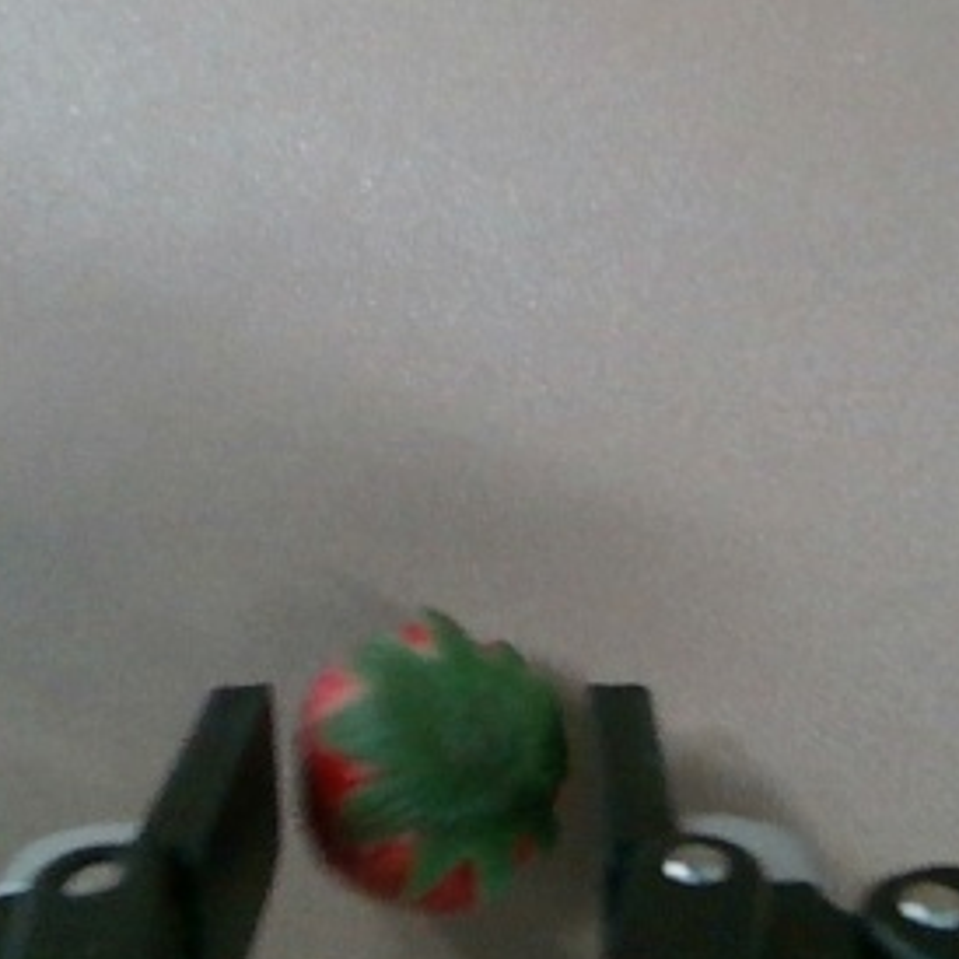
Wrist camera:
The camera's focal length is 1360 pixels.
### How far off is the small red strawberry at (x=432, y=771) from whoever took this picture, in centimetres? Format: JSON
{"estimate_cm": 14.6}

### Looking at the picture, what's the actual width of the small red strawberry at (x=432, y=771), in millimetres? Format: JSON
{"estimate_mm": 30}

